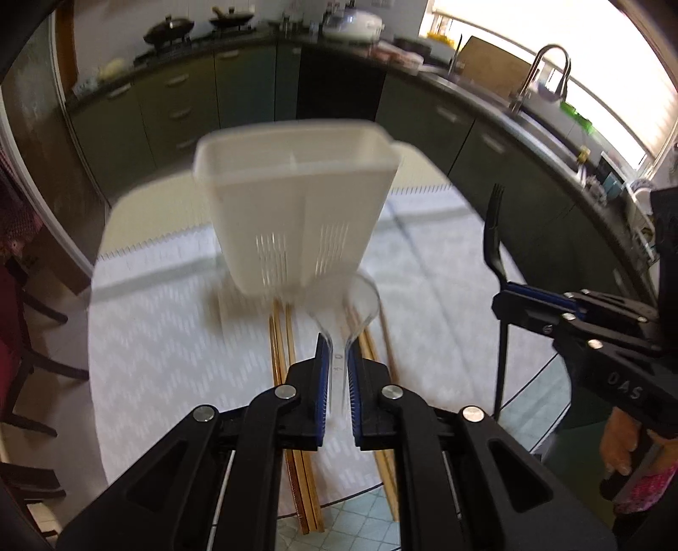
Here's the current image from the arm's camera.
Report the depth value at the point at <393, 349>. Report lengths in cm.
Around 25.8 cm.
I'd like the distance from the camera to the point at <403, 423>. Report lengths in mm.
That's 66 mm.
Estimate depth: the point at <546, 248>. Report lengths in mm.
Around 634 mm.
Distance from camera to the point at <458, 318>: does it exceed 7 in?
Yes
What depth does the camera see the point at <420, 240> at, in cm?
Roughly 34.2 cm.
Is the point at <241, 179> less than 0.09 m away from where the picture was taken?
No
